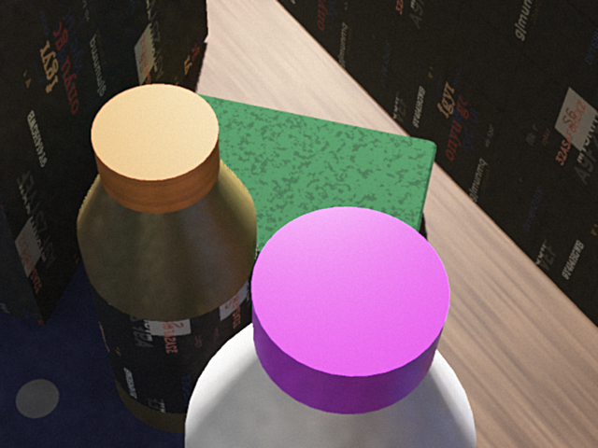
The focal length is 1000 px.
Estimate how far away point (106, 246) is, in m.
0.25
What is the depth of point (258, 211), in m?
0.33
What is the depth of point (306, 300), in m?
0.15
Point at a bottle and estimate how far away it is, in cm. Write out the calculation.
Location: (164, 247)
Edge pixels: (88, 277), (256, 236)
Apparent size = sqrt((256 - 88)^2 + (277 - 236)^2) = 173 px
Real size ≈ 4.6 cm
Distance from the camera = focal length * real size / apparent size = 1000 * 4.6 / 173 = 26.6 cm
